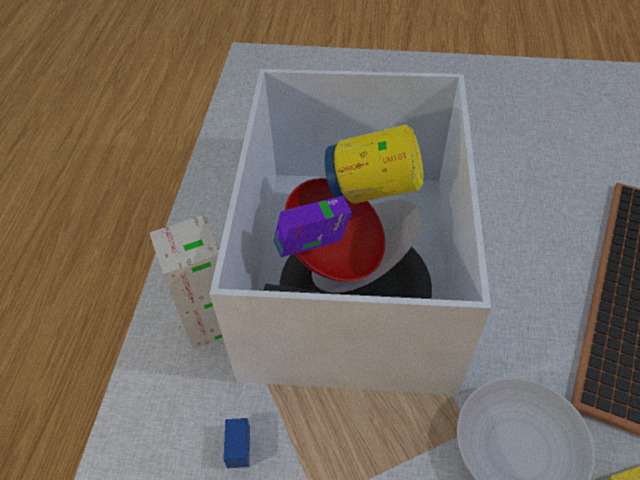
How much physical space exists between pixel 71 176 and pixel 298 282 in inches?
59.59

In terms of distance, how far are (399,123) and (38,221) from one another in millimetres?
1499

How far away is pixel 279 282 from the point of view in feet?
3.014

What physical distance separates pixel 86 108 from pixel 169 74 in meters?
0.361

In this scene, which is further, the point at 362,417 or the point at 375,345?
the point at 362,417

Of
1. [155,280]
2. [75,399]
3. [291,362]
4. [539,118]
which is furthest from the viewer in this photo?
[75,399]

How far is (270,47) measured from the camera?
4.281 feet

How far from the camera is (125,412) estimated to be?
79.9cm

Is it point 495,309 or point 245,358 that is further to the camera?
point 495,309

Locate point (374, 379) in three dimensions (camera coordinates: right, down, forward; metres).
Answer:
(0.071, 0.182, 0.784)

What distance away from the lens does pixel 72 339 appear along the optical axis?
1.718 meters

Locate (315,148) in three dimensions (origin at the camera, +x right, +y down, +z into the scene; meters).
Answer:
(-0.008, -0.153, 1.004)

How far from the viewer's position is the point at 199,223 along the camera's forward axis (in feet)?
2.469

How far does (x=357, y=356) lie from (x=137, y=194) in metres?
1.517

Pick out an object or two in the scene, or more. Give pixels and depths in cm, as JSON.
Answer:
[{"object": "bowl", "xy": [523, 433], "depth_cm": 76.4}, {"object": "box", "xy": [311, 226], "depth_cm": 73.4}]

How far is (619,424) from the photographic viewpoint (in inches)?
29.93

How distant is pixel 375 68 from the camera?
124.9 centimetres

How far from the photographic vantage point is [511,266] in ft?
3.051
